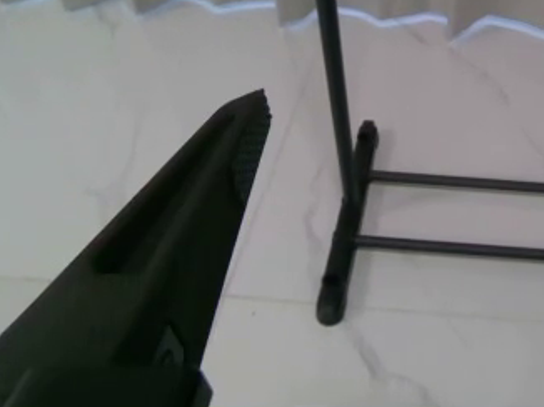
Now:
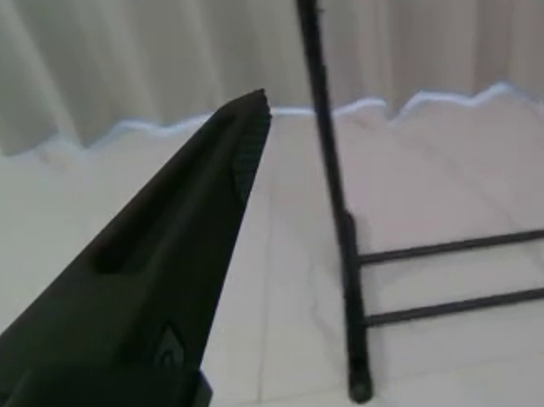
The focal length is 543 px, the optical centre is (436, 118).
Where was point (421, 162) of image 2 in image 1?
[469, 89]
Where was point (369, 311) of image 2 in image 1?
[365, 230]
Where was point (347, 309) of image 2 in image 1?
[339, 224]
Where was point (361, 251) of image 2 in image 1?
[375, 166]
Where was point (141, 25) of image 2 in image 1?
out of view
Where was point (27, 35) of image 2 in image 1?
out of view
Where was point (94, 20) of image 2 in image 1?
out of view
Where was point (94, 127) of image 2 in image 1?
out of view
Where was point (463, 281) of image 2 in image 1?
[478, 223]
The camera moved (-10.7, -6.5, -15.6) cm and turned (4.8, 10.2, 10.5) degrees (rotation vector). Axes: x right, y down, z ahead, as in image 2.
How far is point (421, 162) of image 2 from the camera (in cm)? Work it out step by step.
Same point in image 1: (469, 89)
Lens distortion: small
Corrected for the turn = (469, 89) rotated by (-4.8, -10.2, -10.5) degrees = (371, 138)
Shift in x = 371 - 421 = -50 px
Pixels from centre = 371 - 436 = -65 px
Depth = (focal length * move right - pixels from centre * move ahead) / shift = (543 * (-10.7) - (-65) * (-15.6)) / (-50) = (-5810.1 - 1014) / (-50) = -6824.1 / (-50) = 136.5 cm
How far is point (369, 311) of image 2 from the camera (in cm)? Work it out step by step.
Same point in image 1: (365, 230)
Lens distortion: small
Corrected for the turn = (365, 230) rotated by (-4.8, -10.2, -10.5) degrees = (289, 304)
Shift in x = 289 - 369 = -80 px
Pixels from centre = 289 - 436 = -147 px
Depth = (focal length * move right - pixels from centre * move ahead) / shift = (543 * (-10.7) - (-147) * (-15.6)) / (-80) = (-5810.1 - 2293.2) / (-80) = -8103.3 / (-80) = 101.3 cm
